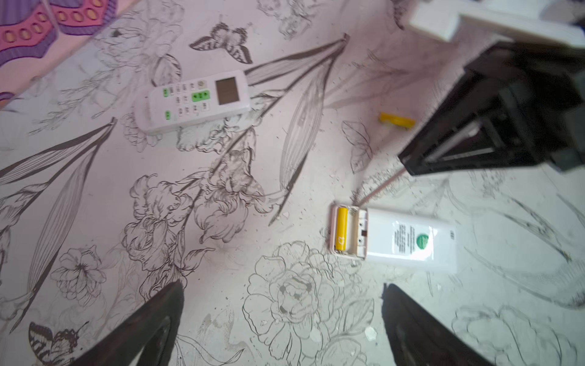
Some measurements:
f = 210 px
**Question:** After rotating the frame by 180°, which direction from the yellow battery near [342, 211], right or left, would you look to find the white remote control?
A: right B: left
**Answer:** A

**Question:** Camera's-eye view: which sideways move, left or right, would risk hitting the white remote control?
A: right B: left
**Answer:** B

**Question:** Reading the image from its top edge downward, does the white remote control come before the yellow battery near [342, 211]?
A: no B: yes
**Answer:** B

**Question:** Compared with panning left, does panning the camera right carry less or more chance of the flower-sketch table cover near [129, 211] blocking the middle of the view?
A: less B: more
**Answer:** A

